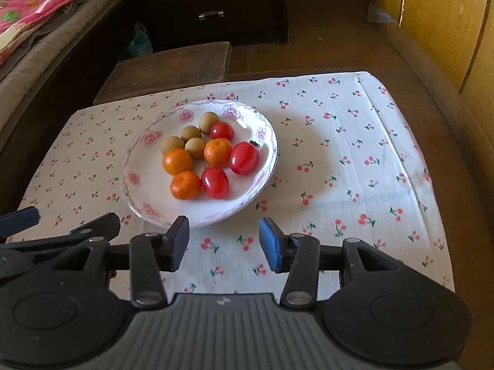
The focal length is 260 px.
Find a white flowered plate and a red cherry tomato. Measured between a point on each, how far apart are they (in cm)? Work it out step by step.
White flowered plate: at (145, 182), depth ≈ 29.5 cm
Red cherry tomato: at (221, 129), depth ≈ 30.1 cm
Offset across the image ≈ 11.1 cm
Depth offset = 30.1 − 29.5 = 0.6 cm
Straight-line distance = √(offset across the image² + depth offset²) = √(11.1² + 0.6²) = 11.1 cm
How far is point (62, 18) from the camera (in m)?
0.47
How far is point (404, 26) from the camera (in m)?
0.67
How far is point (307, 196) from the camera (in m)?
0.25
